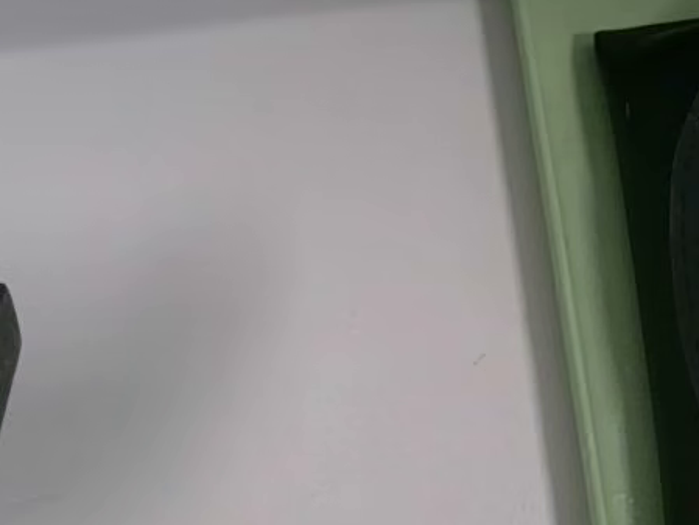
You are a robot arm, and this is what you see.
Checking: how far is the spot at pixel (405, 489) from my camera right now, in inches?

10.5 inches.

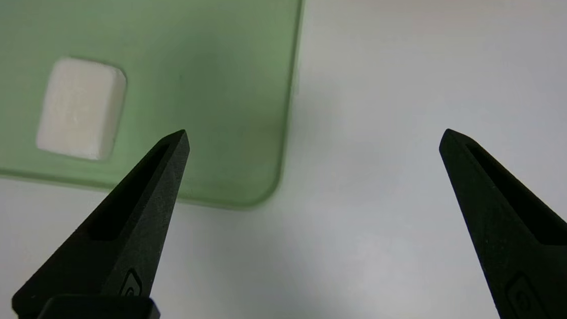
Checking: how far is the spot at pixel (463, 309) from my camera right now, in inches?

11.4 inches.

